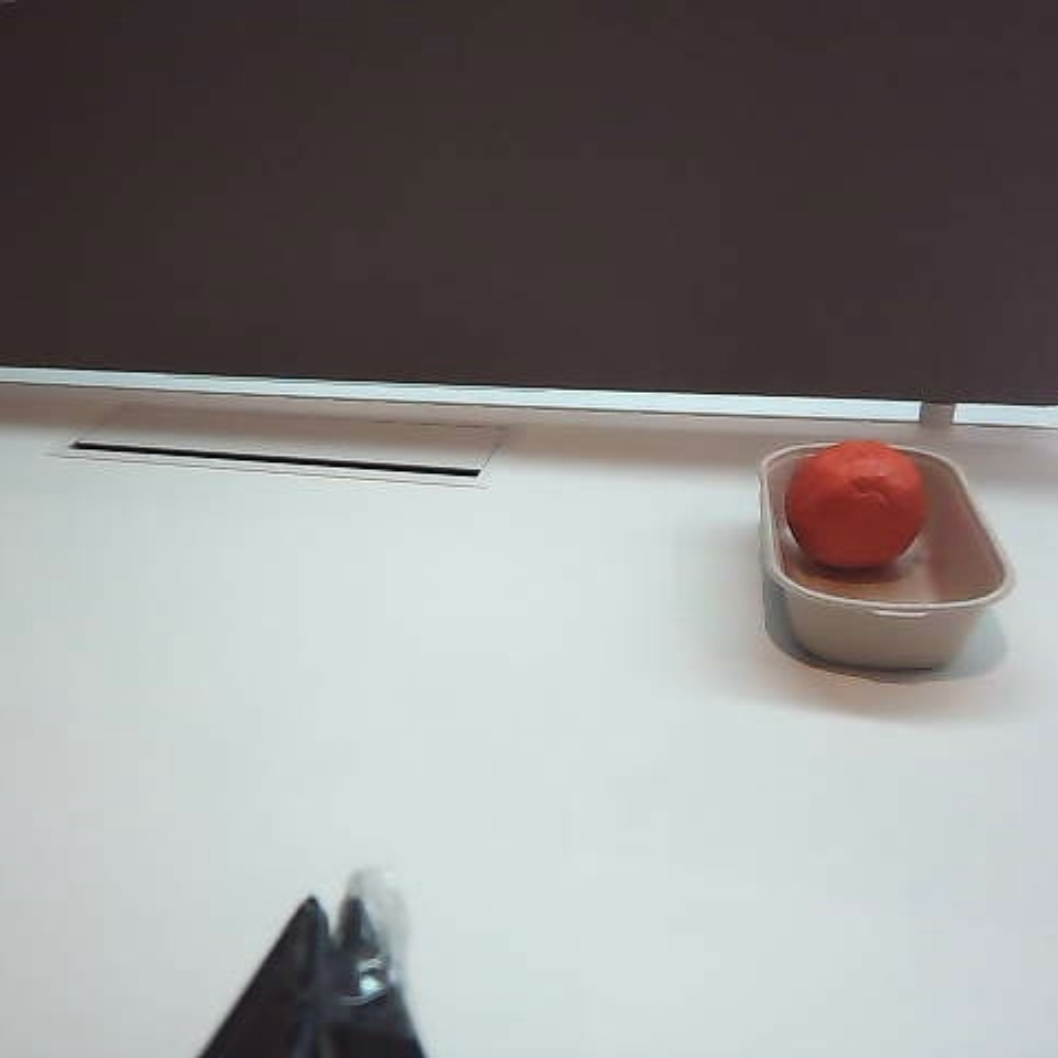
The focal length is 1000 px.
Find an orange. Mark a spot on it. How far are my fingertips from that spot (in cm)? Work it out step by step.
Where the fingertips would meet: at (339, 915), depth: about 9.6 cm
Orange: at (854, 505), depth: about 54.9 cm
Forward = object depth - fingertip depth = 54.9 - 9.6 = 45.3 cm
Right of the fingertips: about 23.8 cm
Down from the fingertips: about -4.8 cm
Total distance = sqrt(forward^2 + right^2 + down^2) = sqrt(45.3^2 + 23.8^2 + (-4.8)^2) = 51.4 cm
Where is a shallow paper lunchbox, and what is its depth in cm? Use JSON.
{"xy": [902, 616], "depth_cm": 47.5}
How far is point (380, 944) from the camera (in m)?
0.389
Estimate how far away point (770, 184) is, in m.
0.686
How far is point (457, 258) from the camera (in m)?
0.787
